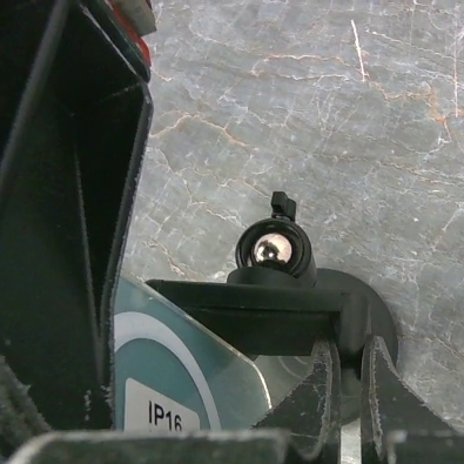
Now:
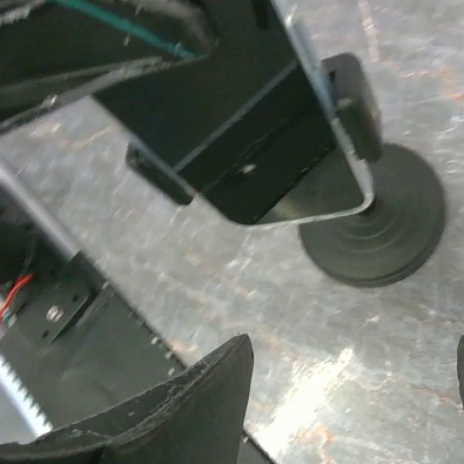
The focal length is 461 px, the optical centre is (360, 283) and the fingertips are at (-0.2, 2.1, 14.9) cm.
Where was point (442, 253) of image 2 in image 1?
[423, 270]
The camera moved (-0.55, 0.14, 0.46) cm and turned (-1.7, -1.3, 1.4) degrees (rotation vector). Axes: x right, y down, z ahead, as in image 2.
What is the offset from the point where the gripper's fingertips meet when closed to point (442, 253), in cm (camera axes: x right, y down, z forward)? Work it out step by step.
In image 1: (423, 270)
Lens distortion: small
Corrected for the turn = (423, 270) rotated by (1.7, 1.3, -1.4) degrees = (433, 255)
Parallax in x = 433 - 442 = -9 px, too small to triangulate
Depth by eye: about 32.9 cm
Right of the camera = (x - centre x) * depth / focal length = (442 - 360) * 32.9 / 461 = 5.9 cm
Down from the camera = (y - centre y) * depth / focal length = (253 - 283) * 32.9 / 461 = -2.1 cm
From the fingertips = (right, down, depth) - fingertips = (5.9, -2.1, 32.9) - (-0.2, 2.1, 14.9) = (6.1, -4.2, 18.0) cm
Would closing now pinch that exact spot? no
